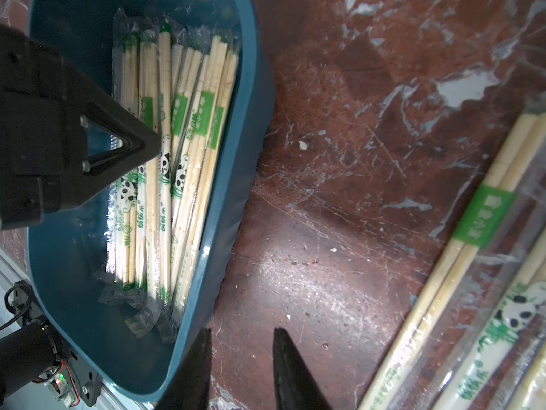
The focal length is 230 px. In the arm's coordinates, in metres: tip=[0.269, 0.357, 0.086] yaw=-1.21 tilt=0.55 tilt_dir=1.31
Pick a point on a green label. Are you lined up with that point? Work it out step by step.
Green label: at (490, 204)
Where the gripper would land: (289, 268)
Offset right in the image ≈ 0.094 m
Offset up in the image ≈ 0.050 m
Image right, in the arm's axes = (cos(yaw), sin(yaw)) = (cos(-1.21), sin(-1.21)) = (0.353, -0.936)
Image up, in the arm's axes = (-sin(yaw), cos(yaw)) = (0.936, 0.353)
Move = offset right · image right + offset up · image up = 0.094 · (0.353, -0.936) + 0.050 · (0.936, 0.353) = (0.080, -0.070) m
Target = tip + move = (0.269, 0.357) + (0.080, -0.070) = (0.349, 0.287) m
Distance to move = √(0.080² + (-0.070)²) = 0.106 m
Lined up (within 0.02 m)? 0.106 ≥ 0.02, so no
